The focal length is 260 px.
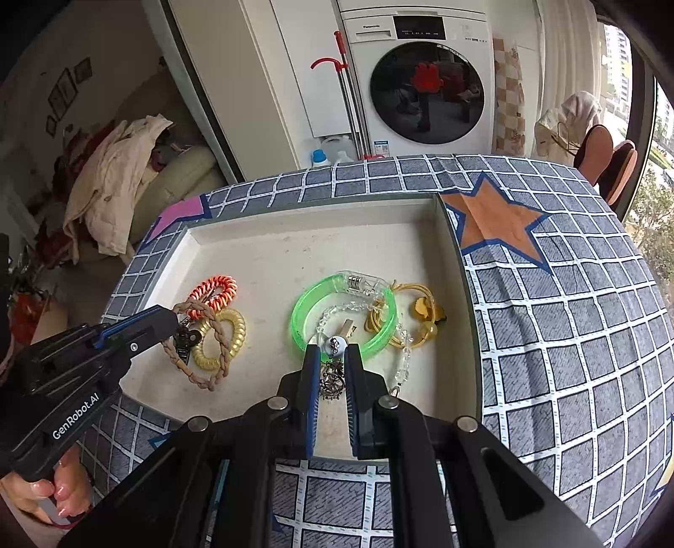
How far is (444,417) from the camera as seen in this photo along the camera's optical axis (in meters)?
0.135

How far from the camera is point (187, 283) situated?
0.265m

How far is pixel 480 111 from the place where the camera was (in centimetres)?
78.1

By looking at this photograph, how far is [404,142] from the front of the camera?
100.6 centimetres

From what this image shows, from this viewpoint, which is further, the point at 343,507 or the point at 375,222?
the point at 375,222

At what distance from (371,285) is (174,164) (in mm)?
1018

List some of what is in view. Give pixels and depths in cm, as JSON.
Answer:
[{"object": "washing machine", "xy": [426, 84], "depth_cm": 75.4}]

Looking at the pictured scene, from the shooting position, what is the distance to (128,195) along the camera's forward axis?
72.2cm

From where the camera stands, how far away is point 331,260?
0.231 metres

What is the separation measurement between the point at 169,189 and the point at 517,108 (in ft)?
4.874

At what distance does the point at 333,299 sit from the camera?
20.6 cm

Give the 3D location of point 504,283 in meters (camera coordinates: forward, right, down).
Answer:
(0.176, 0.142, -0.003)

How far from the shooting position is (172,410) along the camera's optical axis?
0.174 m

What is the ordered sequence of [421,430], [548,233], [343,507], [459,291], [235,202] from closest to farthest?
[421,430] < [343,507] < [459,291] < [548,233] < [235,202]

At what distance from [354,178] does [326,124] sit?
967mm

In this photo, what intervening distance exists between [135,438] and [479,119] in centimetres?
137.6

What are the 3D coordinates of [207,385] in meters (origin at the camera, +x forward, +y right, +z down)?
(0.177, -0.096, 0.076)

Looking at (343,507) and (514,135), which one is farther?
(514,135)
